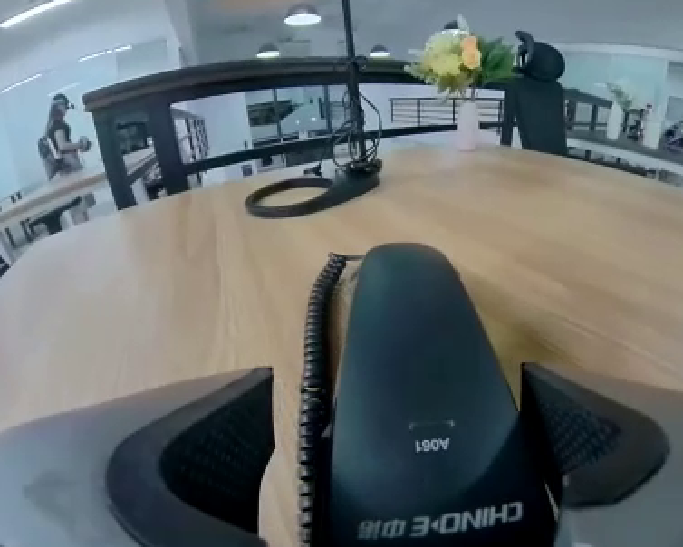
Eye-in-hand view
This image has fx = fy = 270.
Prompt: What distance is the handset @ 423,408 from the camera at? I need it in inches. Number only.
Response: 3.1

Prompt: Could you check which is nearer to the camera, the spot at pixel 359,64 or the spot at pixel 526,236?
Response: spot at pixel 526,236

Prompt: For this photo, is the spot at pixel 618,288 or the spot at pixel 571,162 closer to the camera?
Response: spot at pixel 618,288

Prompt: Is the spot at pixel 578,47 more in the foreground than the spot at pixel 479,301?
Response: No

